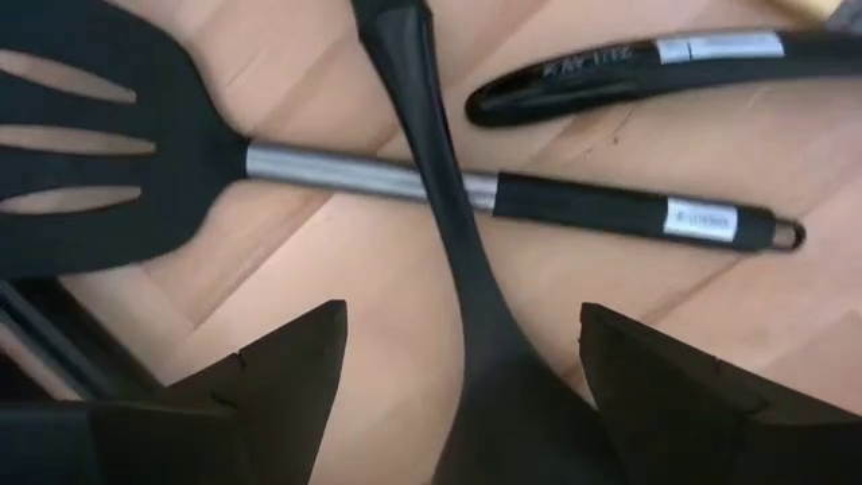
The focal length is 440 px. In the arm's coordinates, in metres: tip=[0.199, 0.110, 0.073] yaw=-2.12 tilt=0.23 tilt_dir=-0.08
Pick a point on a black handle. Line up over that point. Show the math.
Black handle: pixel (458, 270)
Going straight down, the gripper lands at: (470, 265)
Offset right in the image ≈ -0.005 m
Offset up in the image ≈ -0.002 m
Image right, in the arm's axes = (cos(yaw), sin(yaw)) = (cos(-2.12), sin(-2.12)) = (-0.522, -0.853)
Image up, in the arm's axes = (-sin(yaw), cos(yaw)) = (0.853, -0.522)
Move = offset right × image right + offset up × image up = -0.005 × (-0.522, -0.853) + (-0.002) × (0.853, -0.522) = (0.001, 0.005) m
New position = tip + move = (0.199, 0.110) + (0.001, 0.005) = (0.200, 0.115) m
Length of the move = √(0.001² + 0.005²) = 0.005 m
Lined up before the move (within 0.02 m)? 0.005 < 0.02, so yes
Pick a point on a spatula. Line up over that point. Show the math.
Spatula: pixel (182, 148)
Going straight down, the gripper lands at: (470, 265)
Offset right in the image ≈ -0.125 m
Offset up in the image ≈ 0.047 m
Image right, in the arm's axes = (cos(yaw), sin(yaw)) = (cos(-2.12), sin(-2.12)) = (-0.522, -0.853)
Image up, in the arm's axes = (-sin(yaw), cos(yaw)) = (0.853, -0.522)
Move = offset right × image right + offset up × image up = -0.125 × (-0.522, -0.853) + 0.047 × (0.853, -0.522) = (0.105, 0.082) m
New position = tip + move = (0.199, 0.110) + (0.105, 0.082) = (0.304, 0.192) m
Length of the move = √(0.105² + 0.082²) = 0.133 m
Lined up before the move (within 0.02 m)? 0.133 ≥ 0.02, so no
